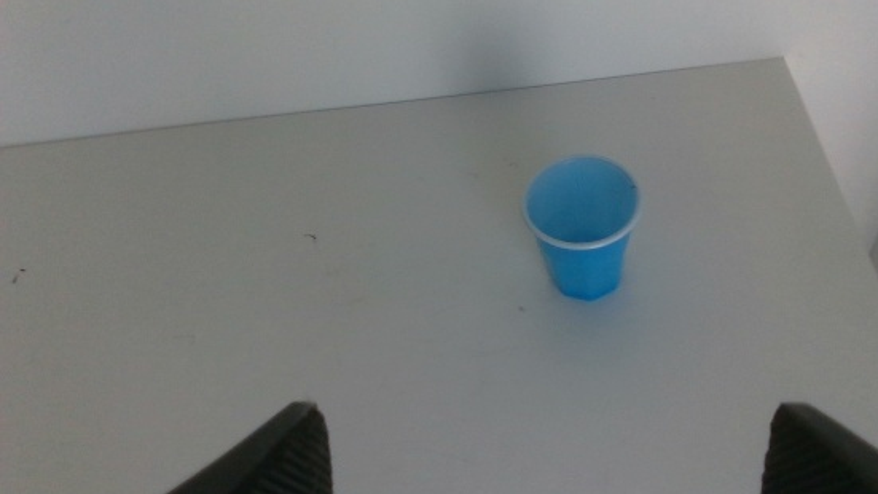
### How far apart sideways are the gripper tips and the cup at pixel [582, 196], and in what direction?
Something like 4 cm right.

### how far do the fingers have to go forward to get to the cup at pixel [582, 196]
Something like 34 cm.

